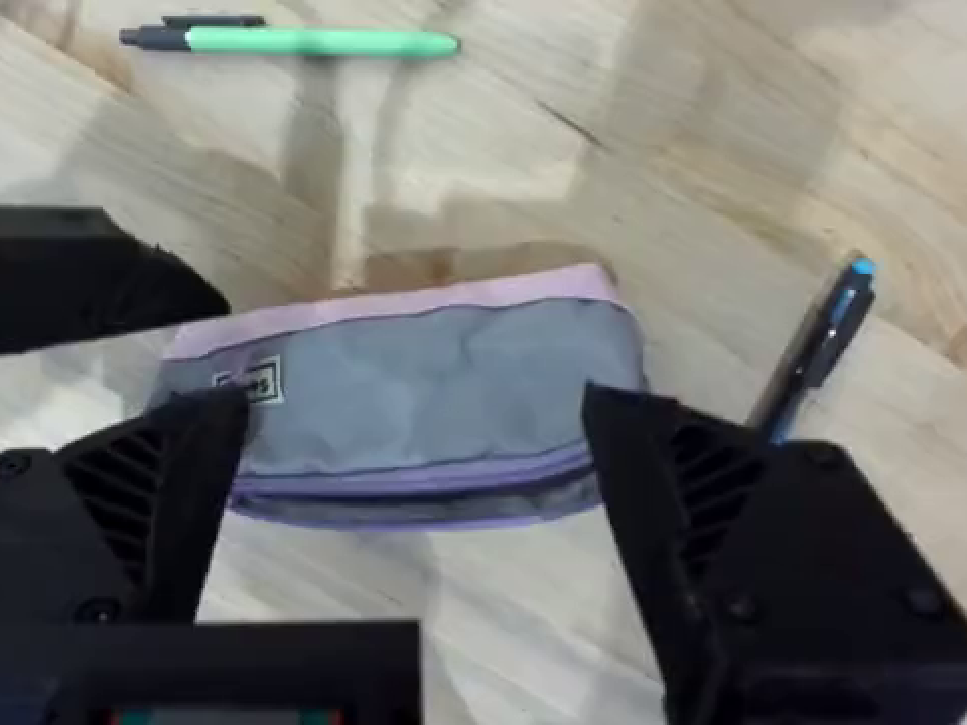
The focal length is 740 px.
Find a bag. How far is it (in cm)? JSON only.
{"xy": [416, 385], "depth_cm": 29.3}
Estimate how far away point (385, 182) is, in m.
0.326
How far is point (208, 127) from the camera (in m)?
0.332
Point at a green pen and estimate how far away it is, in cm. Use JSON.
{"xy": [196, 33], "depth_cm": 30.7}
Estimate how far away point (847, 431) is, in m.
0.329
